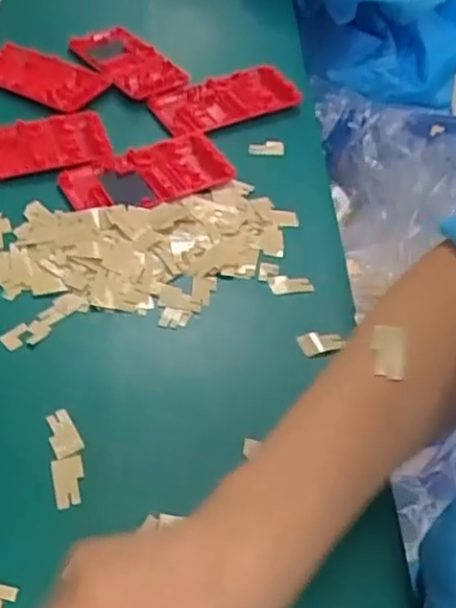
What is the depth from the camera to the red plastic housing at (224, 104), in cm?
58.8
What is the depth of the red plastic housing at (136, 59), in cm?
63.3
